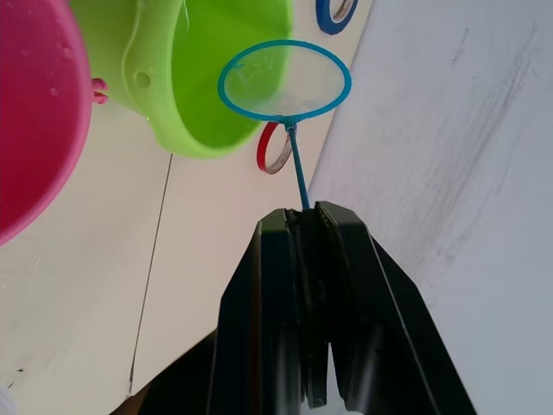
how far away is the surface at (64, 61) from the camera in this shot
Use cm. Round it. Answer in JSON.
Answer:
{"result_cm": 11}
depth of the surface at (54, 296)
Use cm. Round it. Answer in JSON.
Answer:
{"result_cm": 23}
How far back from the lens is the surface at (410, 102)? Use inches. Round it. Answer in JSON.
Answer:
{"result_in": 22}
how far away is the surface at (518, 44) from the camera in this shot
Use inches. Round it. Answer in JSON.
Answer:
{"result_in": 19}
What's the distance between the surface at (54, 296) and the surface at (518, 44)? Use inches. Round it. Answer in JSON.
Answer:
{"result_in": 25}
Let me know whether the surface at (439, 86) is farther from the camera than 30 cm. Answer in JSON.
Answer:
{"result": true}
